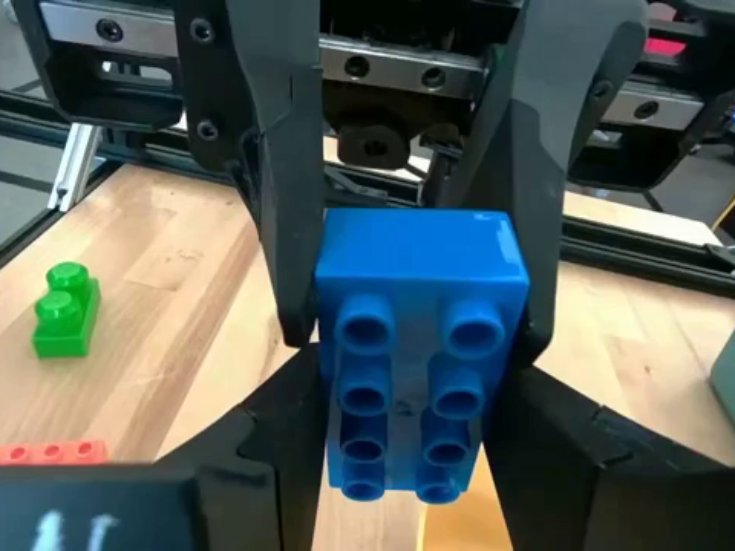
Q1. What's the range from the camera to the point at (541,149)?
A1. 0.086 meters or so.

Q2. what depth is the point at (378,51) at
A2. Approximately 0.121 meters.

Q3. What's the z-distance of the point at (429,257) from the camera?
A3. 0.081 meters from the camera.

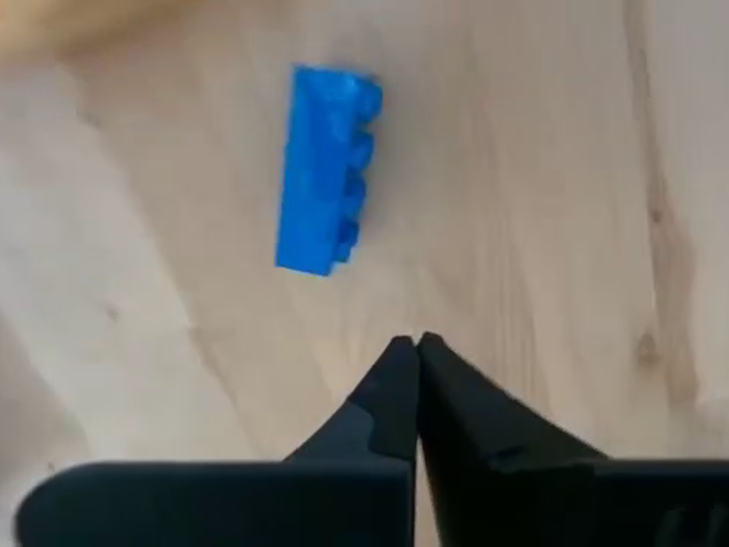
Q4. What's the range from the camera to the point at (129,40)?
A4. 0.187 meters or so.

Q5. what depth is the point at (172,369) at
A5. Approximately 0.243 meters.

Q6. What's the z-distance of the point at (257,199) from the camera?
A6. 0.203 meters from the camera.

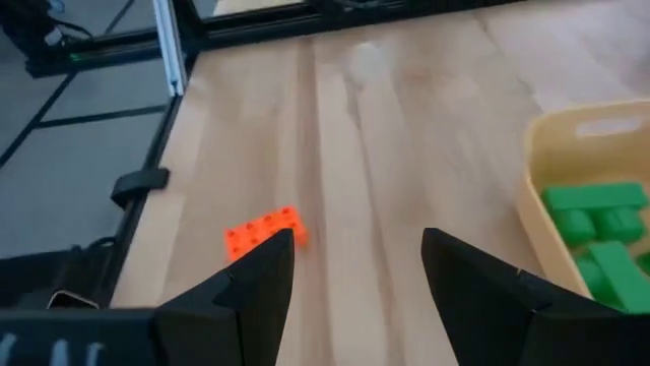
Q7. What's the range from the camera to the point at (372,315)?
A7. 0.228 meters or so.

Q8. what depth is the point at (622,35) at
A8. Approximately 0.387 meters.

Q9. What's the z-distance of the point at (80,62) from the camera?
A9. 0.511 meters from the camera.

